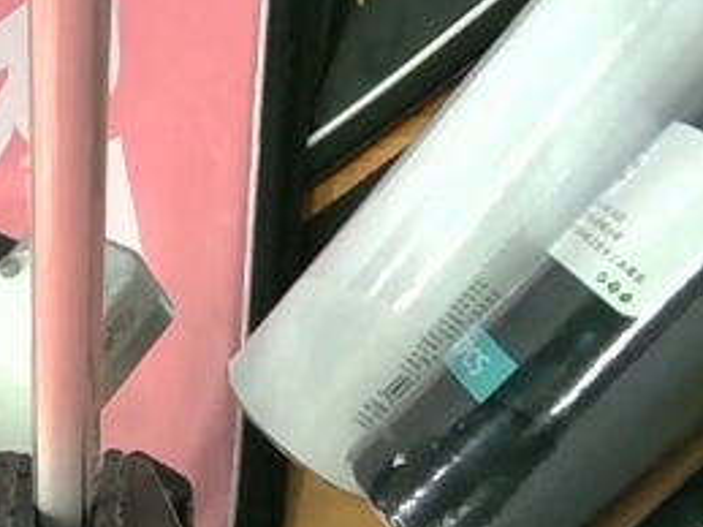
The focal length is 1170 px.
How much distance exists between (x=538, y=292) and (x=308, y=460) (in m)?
0.09

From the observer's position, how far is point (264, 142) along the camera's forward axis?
1.414ft

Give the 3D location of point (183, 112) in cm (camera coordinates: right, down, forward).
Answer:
(-6.5, -5.8, 45.1)

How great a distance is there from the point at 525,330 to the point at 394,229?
64 millimetres

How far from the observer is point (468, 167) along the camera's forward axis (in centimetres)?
34.9

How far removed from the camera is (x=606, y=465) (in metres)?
0.30

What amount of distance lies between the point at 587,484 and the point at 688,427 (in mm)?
26

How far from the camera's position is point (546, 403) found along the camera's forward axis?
0.30 m

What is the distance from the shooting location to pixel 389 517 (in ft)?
1.00

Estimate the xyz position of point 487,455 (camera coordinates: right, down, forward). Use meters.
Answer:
(0.031, 0.047, 0.299)

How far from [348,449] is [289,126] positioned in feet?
0.45

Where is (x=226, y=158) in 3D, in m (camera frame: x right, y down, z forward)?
(-0.047, -0.039, 0.437)

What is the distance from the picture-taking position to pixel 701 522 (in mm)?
336

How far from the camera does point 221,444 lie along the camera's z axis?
1.348 feet

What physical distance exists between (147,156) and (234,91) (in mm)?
43

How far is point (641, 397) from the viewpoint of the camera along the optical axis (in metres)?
0.29

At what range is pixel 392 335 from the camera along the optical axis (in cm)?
34.7
